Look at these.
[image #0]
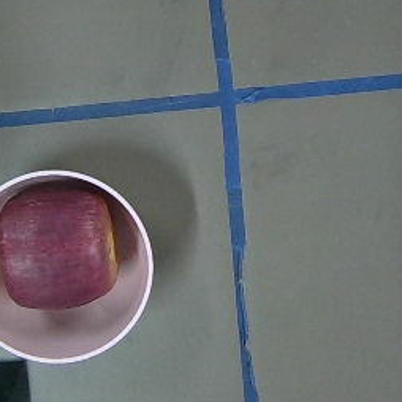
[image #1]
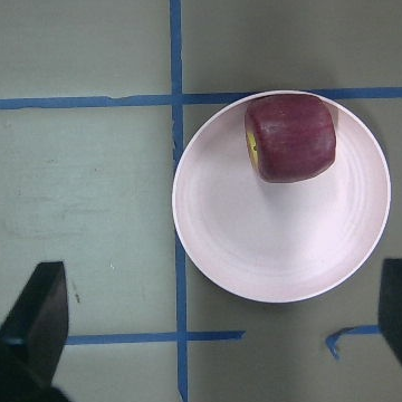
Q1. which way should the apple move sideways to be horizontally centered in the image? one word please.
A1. left

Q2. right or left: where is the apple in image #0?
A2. left

